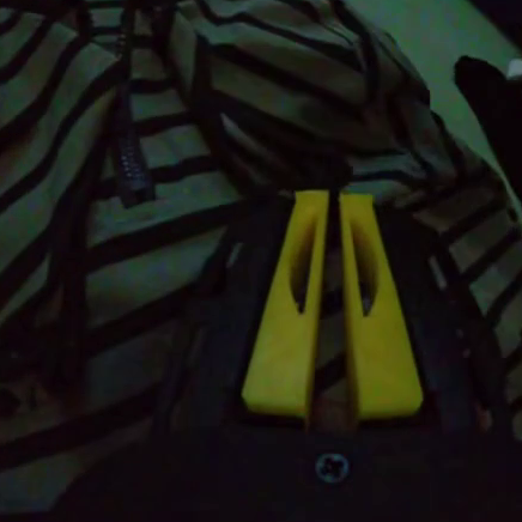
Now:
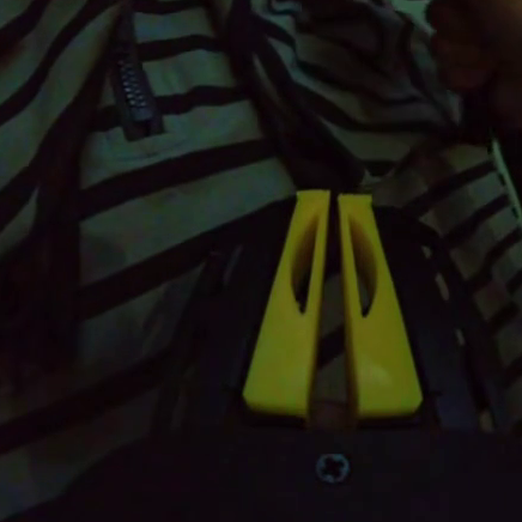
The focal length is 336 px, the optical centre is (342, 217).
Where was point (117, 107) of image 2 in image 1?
[116, 178]
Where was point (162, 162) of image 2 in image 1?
[153, 221]
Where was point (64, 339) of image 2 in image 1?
[80, 371]
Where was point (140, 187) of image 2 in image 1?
[136, 244]
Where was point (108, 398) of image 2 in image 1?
[117, 418]
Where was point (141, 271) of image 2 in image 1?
[141, 313]
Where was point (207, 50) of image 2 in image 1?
[187, 119]
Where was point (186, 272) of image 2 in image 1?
[179, 312]
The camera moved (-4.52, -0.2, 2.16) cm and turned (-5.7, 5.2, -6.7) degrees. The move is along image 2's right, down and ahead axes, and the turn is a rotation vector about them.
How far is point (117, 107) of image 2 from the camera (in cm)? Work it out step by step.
Same point in image 1: (116, 178)
Lens distortion: too large to triangulate
Estimated depth ≈ 17.4 cm
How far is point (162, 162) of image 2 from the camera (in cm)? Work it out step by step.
Same point in image 1: (153, 221)
Lens distortion: too large to triangulate
Estimated depth ≈ 18.4 cm
